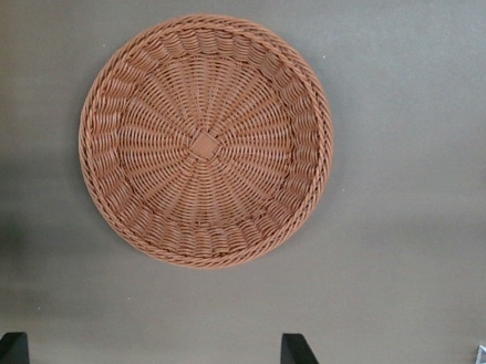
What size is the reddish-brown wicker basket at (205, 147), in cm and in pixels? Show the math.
True size ≈ 29.0 cm
Edge pixels: (205, 14), (205, 267)
Apparent size = 267 − 14 = 253 px
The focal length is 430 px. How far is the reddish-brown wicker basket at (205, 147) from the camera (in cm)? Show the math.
Distance from the camera = focal length × true size / apparent size = 430 × 29.0 / 253 = 49.3 cm
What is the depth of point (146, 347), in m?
0.63
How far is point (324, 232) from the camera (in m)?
0.57
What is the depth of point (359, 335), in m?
0.60
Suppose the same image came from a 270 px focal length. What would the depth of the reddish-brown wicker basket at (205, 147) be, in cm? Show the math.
Distance from the camera = focal length × true size / apparent size = 270 × 29.0 / 253 = 30.9 cm
